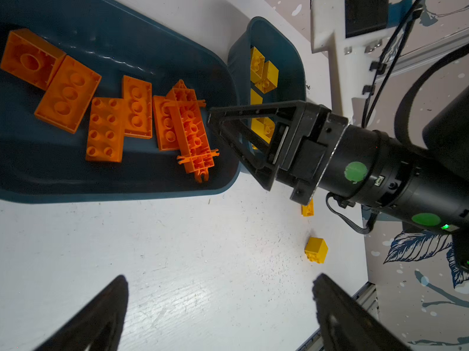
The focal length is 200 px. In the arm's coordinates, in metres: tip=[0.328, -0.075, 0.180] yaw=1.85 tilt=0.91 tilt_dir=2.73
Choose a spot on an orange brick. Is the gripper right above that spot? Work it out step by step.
Orange brick: pixel (63, 104)
Where the gripper would land: (123, 242)
Gap right in the image ≈ -0.067 m
Gap up in the image ≈ 0.124 m
Image right, in the arm's axes = (cos(yaw), sin(yaw)) = (cos(1.85), sin(1.85)) = (-0.276, 0.961)
Image up, in the arm's axes = (-sin(yaw), cos(yaw)) = (-0.961, -0.276)
Move = gap right × image right + gap up × image up = -0.067 × (-0.276, 0.961) + 0.124 × (-0.961, -0.276) = (-0.101, -0.099) m
Goal = tip + move = (0.328, -0.075) + (-0.101, -0.099) = (0.227, -0.174) m
Distance to move = √((-0.101)² + (-0.099)²) = 0.141 m
Lined up (within 0.02 m)? 0.141 ≥ 0.02, so no
